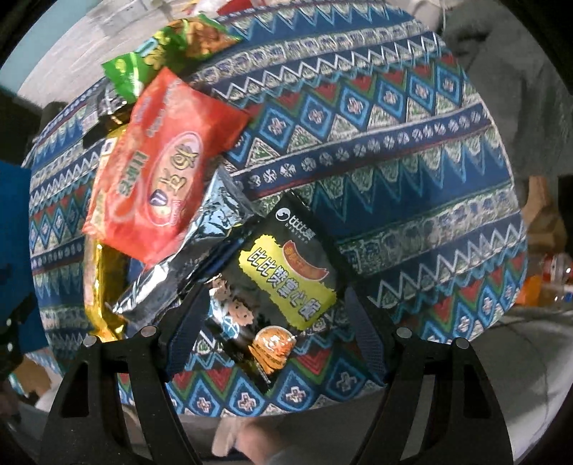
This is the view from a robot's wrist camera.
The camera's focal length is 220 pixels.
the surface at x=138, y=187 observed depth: 5.4 in.
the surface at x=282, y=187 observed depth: 6.5 in.
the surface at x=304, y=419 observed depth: 4.7 in.
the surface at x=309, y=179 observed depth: 6.4 in.
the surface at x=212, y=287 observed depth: 5.3 in.
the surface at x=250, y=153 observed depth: 6.7 in.
